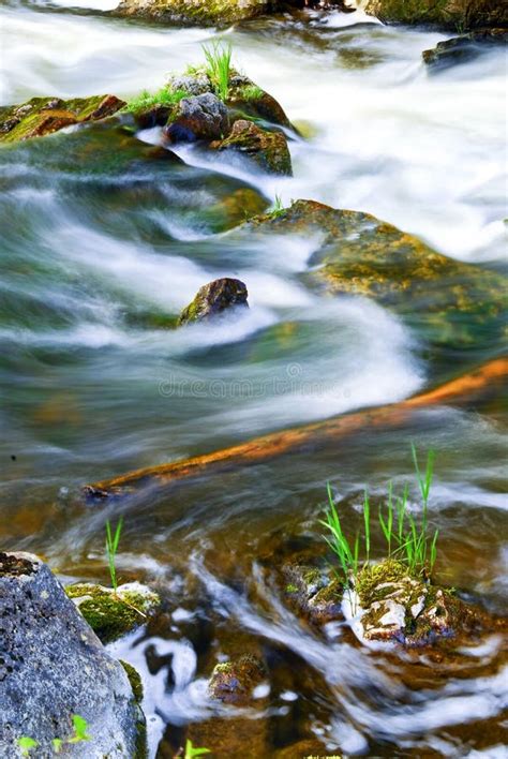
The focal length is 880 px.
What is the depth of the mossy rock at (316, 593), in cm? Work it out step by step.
Opposite edges: (284, 591), (343, 591)
Actual span ≈ 23.4 cm
Span in pixels = 343 - 284 = 59 px
Distance from the camera = focal length × actual span / span in pixels = 880 × 23.4 / 59 = 349.0 cm
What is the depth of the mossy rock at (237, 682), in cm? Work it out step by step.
Opposite edges: (209, 679), (265, 679)
Actual span ≈ 19.3 cm
Span in pixels = 265 - 209 = 56 px
Distance from the camera = focal length × actual span / span in pixels = 880 × 19.3 / 56 = 303.3 cm
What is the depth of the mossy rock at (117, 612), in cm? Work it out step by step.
Opposite edges: (68, 597), (159, 597)
Actual span ≈ 33.7 cm
Span in pixels = 159 - 68 = 91 px
Distance from the camera = focal length × actual span / span in pixels = 880 × 33.7 / 91 = 325.9 cm
